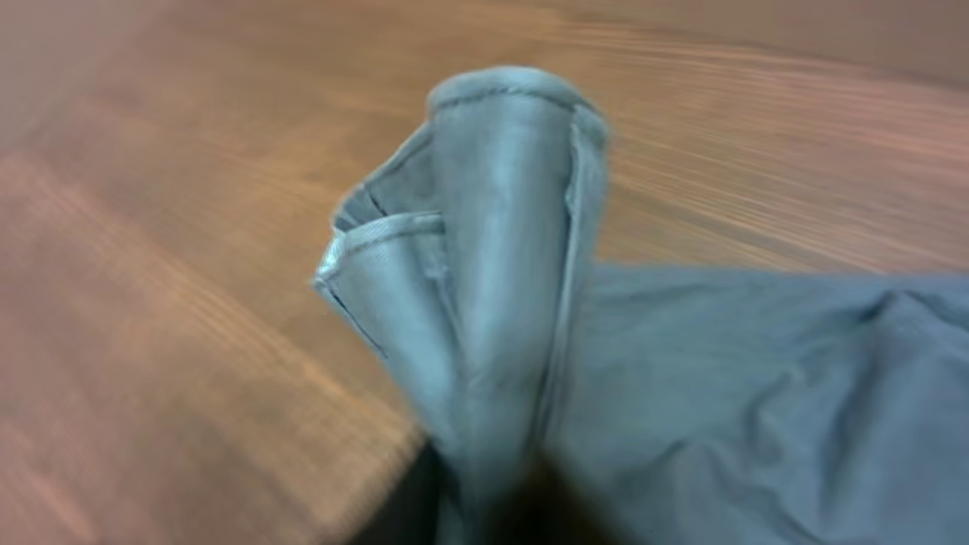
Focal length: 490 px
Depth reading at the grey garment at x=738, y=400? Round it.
About 0.26 meters from the camera.
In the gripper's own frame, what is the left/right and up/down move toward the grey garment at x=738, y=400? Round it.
Move the gripper 0.14 meters to the right and 0.10 meters down.
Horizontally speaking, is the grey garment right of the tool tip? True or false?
true
